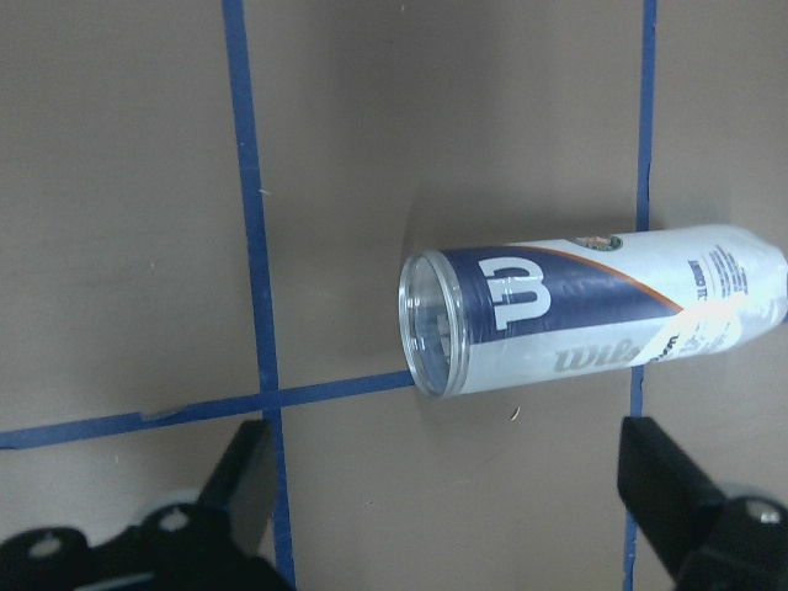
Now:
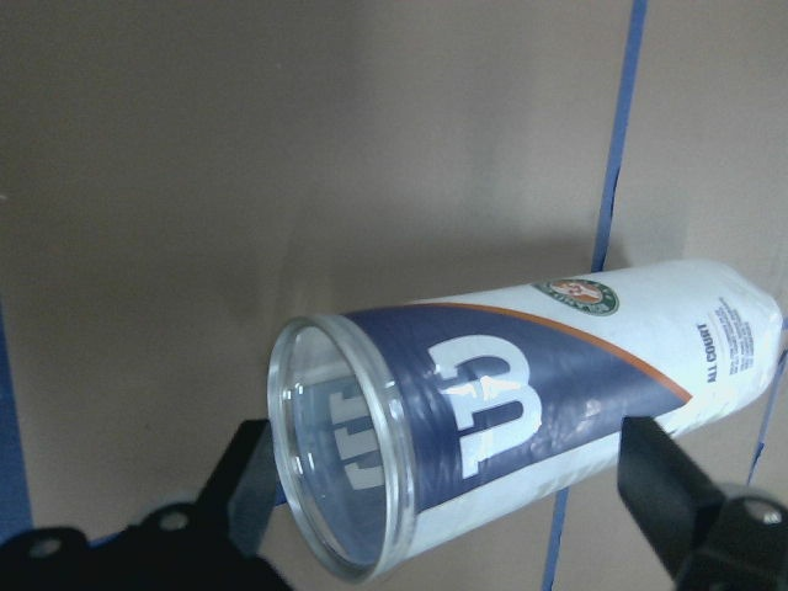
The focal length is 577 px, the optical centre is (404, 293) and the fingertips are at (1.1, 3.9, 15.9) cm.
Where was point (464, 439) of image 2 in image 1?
[496, 308]
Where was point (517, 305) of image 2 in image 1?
[544, 245]
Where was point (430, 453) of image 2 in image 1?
[476, 315]
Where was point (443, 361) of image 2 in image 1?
[486, 268]
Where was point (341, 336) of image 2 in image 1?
[433, 259]
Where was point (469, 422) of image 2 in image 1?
[500, 299]
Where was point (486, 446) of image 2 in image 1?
[512, 314]
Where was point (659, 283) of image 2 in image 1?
[665, 236]
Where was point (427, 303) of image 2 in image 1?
[489, 245]
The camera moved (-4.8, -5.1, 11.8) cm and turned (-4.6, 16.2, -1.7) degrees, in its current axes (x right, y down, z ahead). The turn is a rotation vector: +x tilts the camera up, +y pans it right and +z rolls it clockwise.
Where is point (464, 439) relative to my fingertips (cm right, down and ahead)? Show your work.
In image 1: (496, 308)
Lens distortion: small
Corrected for the turn = (496, 308) rotated by (4.6, -16.2, 1.7) degrees = (332, 262)
Parallax in y = 262 − 439 = -177 px
Pixels from centre = 262 − 293 = -31 px
Depth = (focal length × move down − pixels from centre × move ahead) / parallax = (577 × (-5.1) − (-31) × 11.8) / (-177) = (-2942.7 − (-365.8)) / (-177) = -2576.9 / (-177) = 14.6 cm
Right of the camera = (x − centre x) × depth / focal length = (464 − 404) × 14.6 / 577 = 1.5 cm
Down from the camera = (y − centre y) × depth / focal length = (439 − 293) × 14.6 / 577 = 3.7 cm
From the fingertips = (right, down, depth) − fingertips = (1.5, 3.7, 14.6) − (1.1, 3.9, 15.9) = (0.4, -0.2, -1.3) cm
Is that point where the fingertips would close? yes
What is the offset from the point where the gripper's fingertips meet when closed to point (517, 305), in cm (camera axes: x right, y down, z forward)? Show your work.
In image 1: (544, 245)
Lens distortion: small
Corrected for the turn = (544, 245) rotated by (4.6, -16.2, 1.7) degrees = (381, 201)
Parallax in x = 381 − 517 = -136 px
Pixels from centre = 381 − 404 = -23 px
Depth = (focal length × move right − pixels from centre × move ahead) / parallax = (577 × (-4.8) − (-23) × 11.8) / (-136) = (-2769.6 − (-271.4)) / (-136) = -2498.2 / (-136) = 18.4 cm
Right of the camera = (x − centre x) × depth / focal length = (517 − 404) × 18.4 / 577 = 3.6 cm
Down from the camera = (y − centre y) × depth / focal length = (305 − 293) × 18.4 / 577 = 0.4 cm
From the fingertips = (right, down, depth) − fingertips = (3.6, 0.4, 18.4) − (1.1, 3.9, 15.9) = (2.5, -3.5, 2.5) cm
Is that point where the fingertips would close? no
